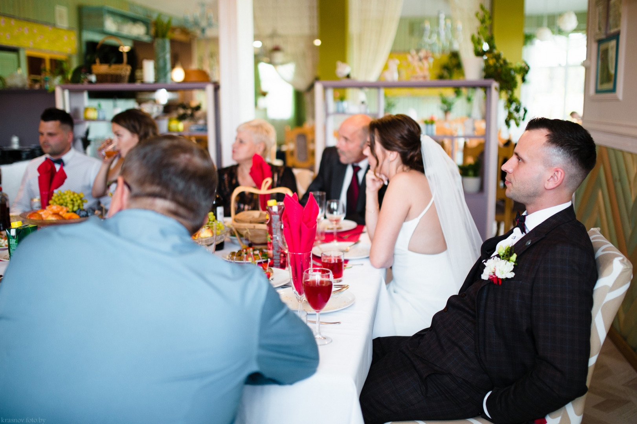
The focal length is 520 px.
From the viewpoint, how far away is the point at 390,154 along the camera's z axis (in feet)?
8.29

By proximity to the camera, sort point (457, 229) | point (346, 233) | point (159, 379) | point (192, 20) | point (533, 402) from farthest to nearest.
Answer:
point (192, 20) → point (346, 233) → point (457, 229) → point (533, 402) → point (159, 379)

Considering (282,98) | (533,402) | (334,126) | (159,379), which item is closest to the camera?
(159,379)

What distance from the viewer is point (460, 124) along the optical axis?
341 inches

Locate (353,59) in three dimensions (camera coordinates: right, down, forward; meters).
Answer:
(0.68, -2.95, 10.09)

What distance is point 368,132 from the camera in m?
3.68

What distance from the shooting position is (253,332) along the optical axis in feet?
3.29

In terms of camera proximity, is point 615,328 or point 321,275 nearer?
point 321,275

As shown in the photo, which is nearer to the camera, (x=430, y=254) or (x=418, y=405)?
(x=418, y=405)

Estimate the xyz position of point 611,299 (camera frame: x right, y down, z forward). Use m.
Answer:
(0.76, 0.23, 1.36)

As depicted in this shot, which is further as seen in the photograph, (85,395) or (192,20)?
(192,20)

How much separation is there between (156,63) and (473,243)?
13.8ft

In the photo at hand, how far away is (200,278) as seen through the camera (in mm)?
981

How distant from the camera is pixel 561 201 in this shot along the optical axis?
5.18 feet

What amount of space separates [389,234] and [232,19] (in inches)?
131

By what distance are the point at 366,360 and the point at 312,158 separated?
7795 mm

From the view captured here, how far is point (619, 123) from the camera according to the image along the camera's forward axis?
11.1ft

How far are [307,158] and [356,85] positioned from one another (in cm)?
368

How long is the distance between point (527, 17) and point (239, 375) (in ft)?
41.1

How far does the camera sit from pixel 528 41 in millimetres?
11195

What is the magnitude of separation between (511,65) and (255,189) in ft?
14.3

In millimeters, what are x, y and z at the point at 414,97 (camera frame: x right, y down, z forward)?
(2200, -2626, 11930)

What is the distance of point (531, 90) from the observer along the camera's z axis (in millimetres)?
11164
